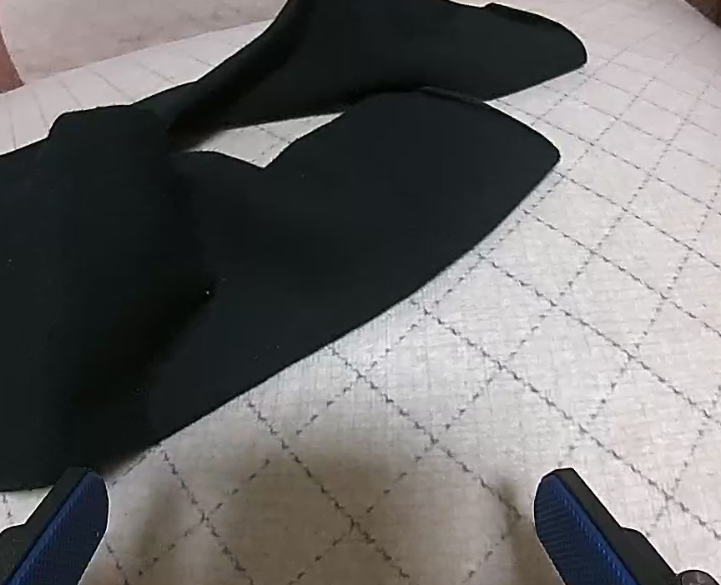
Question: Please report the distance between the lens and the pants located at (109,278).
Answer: I'd estimate 145 mm.

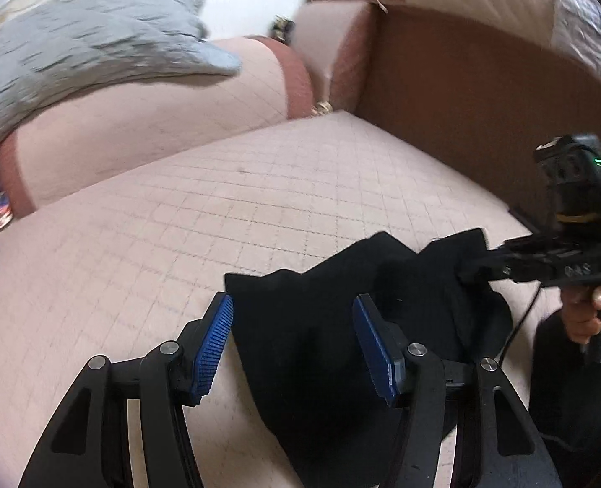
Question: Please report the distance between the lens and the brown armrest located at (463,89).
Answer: I'd estimate 423 mm.

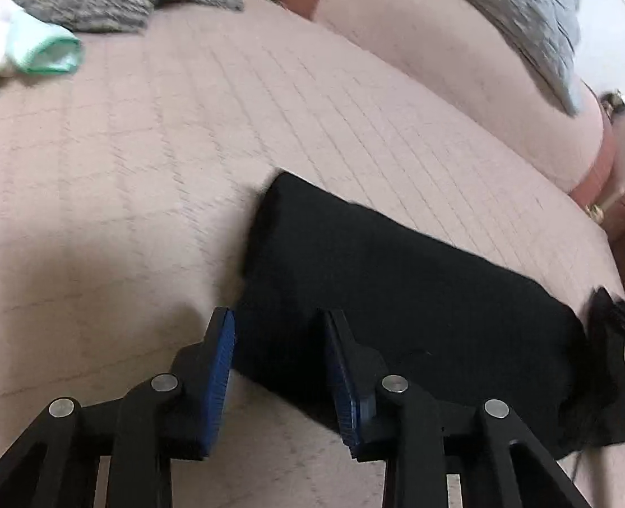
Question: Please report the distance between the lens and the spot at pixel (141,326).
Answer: I'd estimate 132 mm.

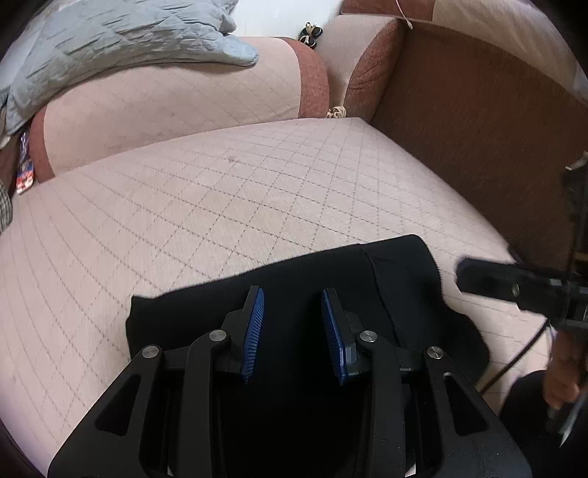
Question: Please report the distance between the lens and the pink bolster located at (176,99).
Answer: I'd estimate 348 mm.

